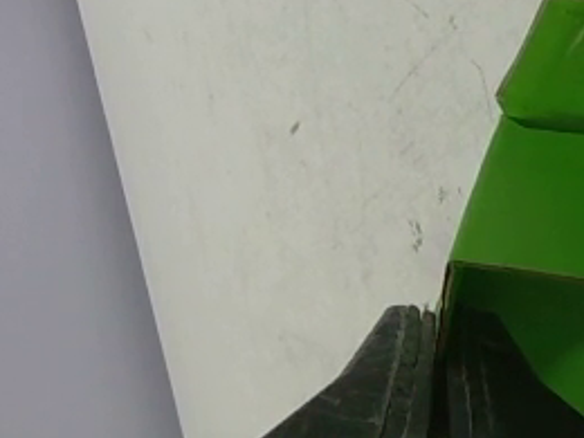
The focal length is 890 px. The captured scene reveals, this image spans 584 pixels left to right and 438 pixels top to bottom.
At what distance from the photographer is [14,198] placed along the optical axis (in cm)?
80.2

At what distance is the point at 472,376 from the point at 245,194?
38.7 centimetres

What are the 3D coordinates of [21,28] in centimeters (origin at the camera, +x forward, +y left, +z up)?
(85.0, 24.2, 17.5)

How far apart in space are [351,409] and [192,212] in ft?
1.671

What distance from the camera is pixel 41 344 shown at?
772mm

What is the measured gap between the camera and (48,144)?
82.5 centimetres

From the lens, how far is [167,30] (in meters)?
0.585

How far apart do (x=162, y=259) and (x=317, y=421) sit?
614 millimetres

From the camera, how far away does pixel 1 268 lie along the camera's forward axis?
78.2 centimetres

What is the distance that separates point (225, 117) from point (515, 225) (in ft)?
1.298

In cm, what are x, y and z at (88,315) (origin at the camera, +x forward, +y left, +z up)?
(79.0, 16.7, -8.1)

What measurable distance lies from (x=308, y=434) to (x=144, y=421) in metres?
0.713

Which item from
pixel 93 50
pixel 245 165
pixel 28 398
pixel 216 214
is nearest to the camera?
pixel 245 165

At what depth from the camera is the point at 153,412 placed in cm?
78.0

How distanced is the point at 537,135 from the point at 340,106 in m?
0.244

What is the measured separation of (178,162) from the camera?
23.98 inches

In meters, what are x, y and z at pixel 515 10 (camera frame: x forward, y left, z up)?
(0.238, -0.062, 0.058)

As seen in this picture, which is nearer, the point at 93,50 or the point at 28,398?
the point at 28,398

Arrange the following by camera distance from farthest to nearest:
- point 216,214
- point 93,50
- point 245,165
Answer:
point 93,50 > point 216,214 > point 245,165

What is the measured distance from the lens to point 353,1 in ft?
1.085

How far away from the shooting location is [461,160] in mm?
278
